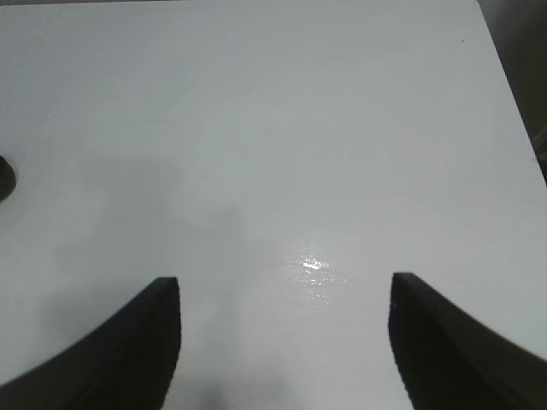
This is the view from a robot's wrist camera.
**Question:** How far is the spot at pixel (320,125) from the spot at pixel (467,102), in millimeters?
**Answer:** 170 millimeters.

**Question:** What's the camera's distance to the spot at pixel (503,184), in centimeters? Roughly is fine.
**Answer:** 42 centimeters.

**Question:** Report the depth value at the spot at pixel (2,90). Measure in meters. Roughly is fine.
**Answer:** 0.49 meters.

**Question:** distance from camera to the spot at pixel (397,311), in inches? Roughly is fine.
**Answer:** 4 inches.

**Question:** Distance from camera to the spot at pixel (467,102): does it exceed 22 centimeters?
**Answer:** Yes.

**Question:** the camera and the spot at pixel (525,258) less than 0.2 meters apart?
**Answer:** No.

